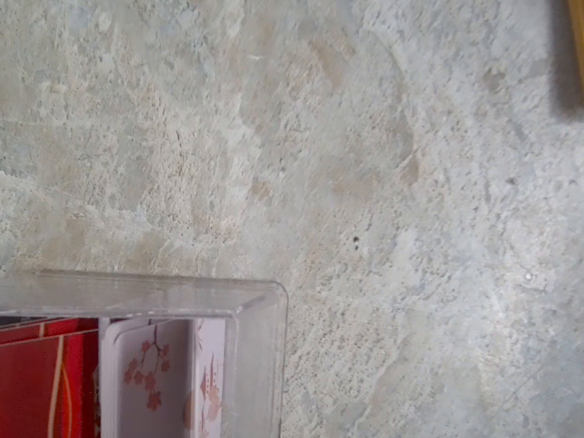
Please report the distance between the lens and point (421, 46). ~15.9 centimeters
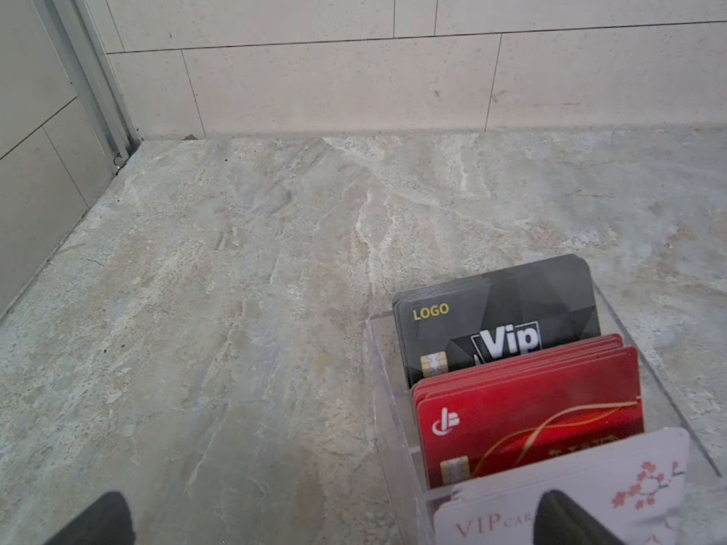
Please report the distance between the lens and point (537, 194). ~34.7 centimeters
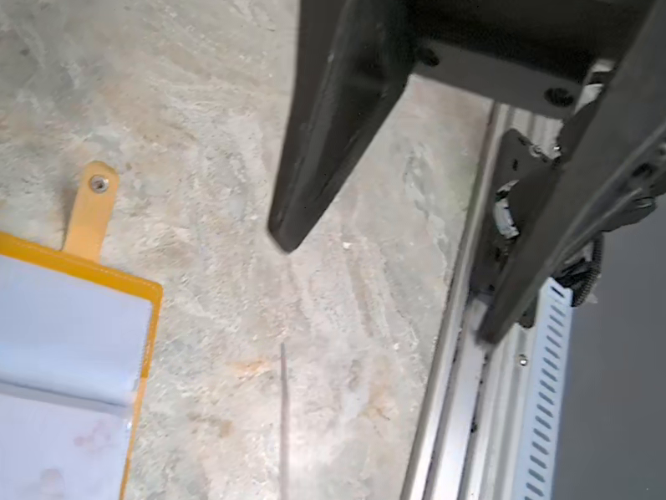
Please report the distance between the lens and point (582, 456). ~50.0 centimeters
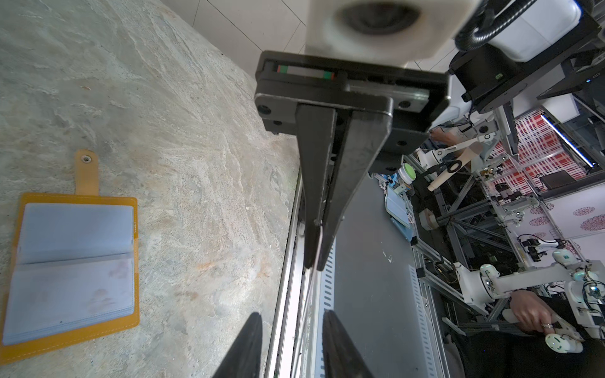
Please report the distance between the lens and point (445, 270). ~88.5 centimeters
